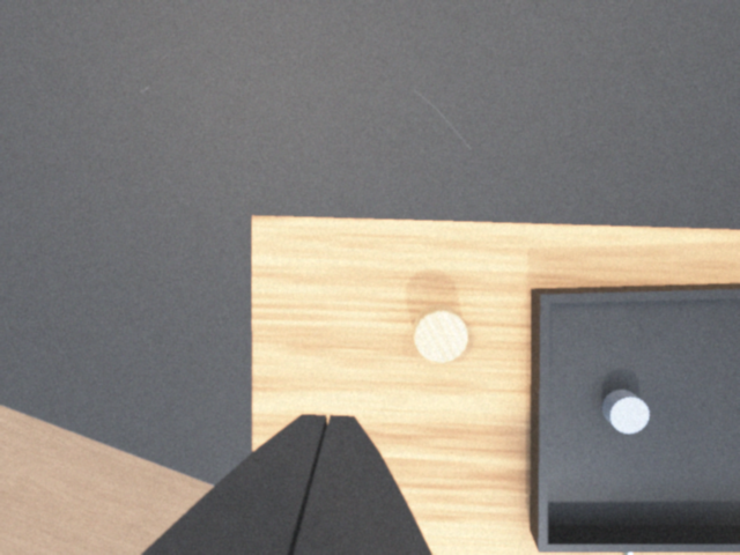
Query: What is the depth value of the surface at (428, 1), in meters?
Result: around 0.330 m
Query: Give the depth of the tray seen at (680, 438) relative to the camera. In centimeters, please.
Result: around 35.6 cm
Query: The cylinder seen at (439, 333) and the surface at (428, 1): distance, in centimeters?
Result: around 20.5 cm
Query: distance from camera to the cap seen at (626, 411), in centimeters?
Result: around 34.1 cm
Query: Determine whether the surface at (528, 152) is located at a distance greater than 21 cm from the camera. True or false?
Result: true
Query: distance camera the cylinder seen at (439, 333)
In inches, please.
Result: around 13.2 in
